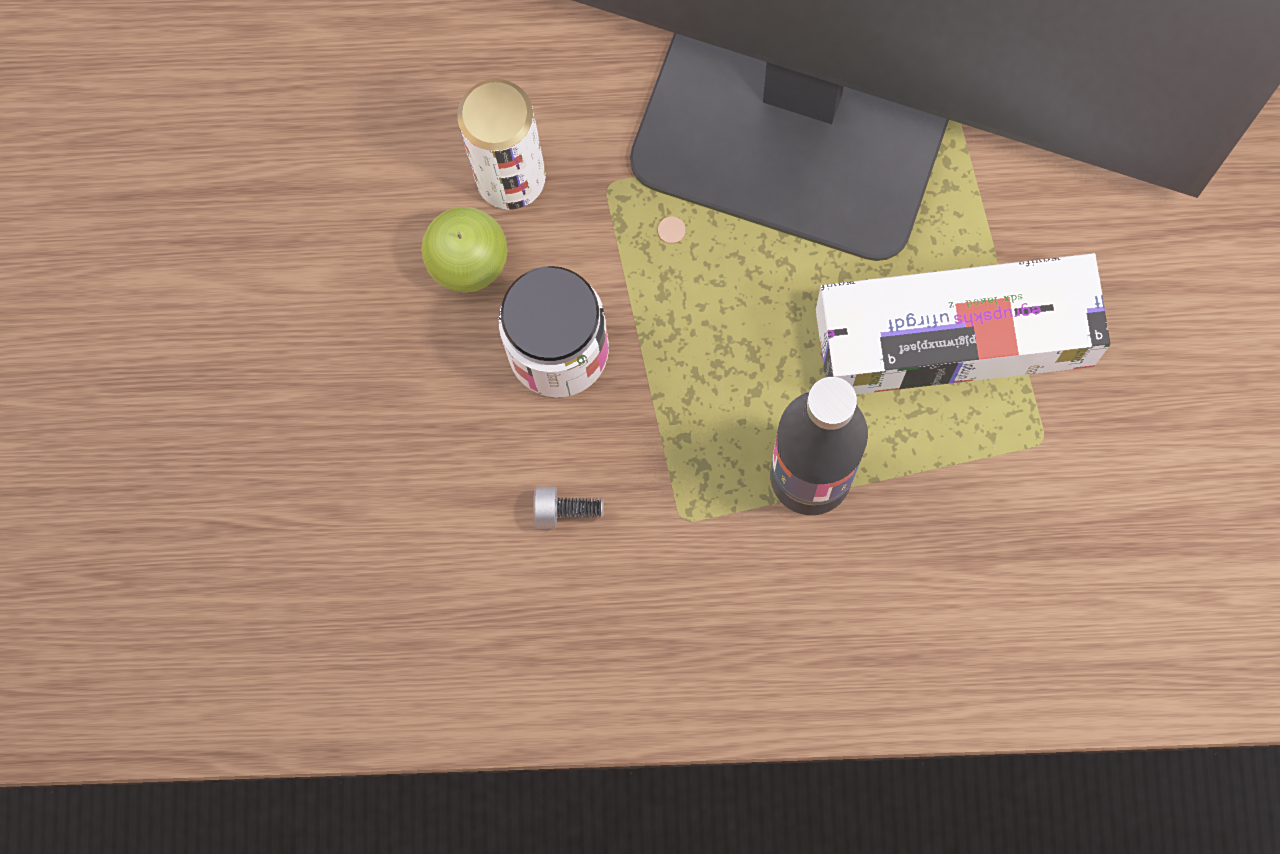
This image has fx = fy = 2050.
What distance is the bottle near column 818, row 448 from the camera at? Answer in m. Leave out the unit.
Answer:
1.33
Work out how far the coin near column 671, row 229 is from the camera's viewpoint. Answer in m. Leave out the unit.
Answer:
1.54
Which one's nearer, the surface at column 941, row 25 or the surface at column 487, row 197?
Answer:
surface at column 941, row 25
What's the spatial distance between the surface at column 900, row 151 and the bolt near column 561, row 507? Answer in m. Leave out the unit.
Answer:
0.37
